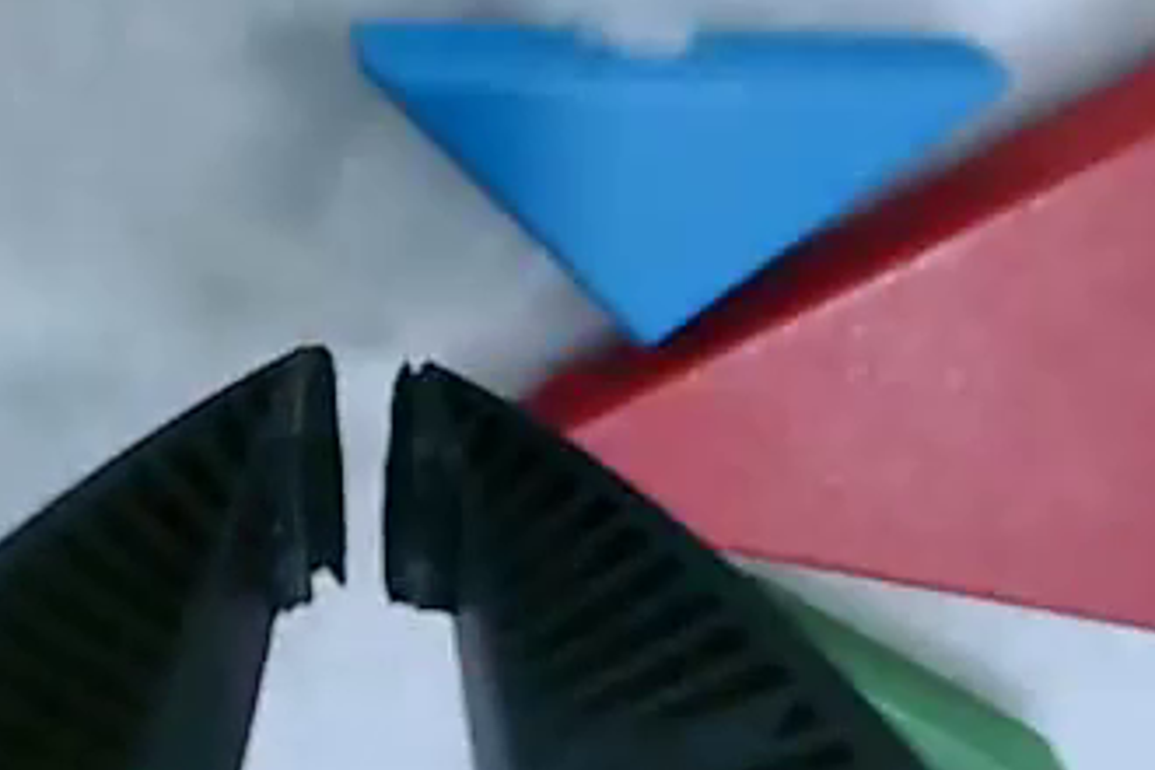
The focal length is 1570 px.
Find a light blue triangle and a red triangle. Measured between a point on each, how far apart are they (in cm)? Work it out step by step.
Light blue triangle: pixel (670, 145), depth ≈ 11.5 cm
Red triangle: pixel (1072, 390), depth ≈ 12.5 cm
Difference across the image ≈ 3.8 cm
Depth difference = 12.5 - 11.5 = 1.0 cm
Distance = √(difference across the image² + depth difference²) = √(3.8² + 1.0²) = 3.9 cm
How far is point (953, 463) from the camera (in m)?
0.127
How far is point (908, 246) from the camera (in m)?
0.123
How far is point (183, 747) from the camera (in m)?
0.095
